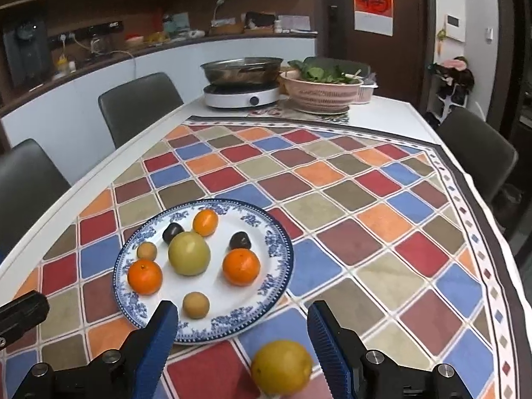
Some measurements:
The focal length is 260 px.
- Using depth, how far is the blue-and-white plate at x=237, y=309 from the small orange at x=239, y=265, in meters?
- 0.045 meters
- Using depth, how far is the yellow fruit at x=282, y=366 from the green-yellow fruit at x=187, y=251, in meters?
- 0.156 meters
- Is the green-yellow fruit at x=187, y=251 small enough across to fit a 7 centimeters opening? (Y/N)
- Y
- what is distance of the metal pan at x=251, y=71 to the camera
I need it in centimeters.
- Close to 62.2 centimeters.
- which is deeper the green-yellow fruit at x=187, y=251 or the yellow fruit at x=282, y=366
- I think the green-yellow fruit.
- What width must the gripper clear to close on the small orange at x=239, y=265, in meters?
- 0.039 meters wide.
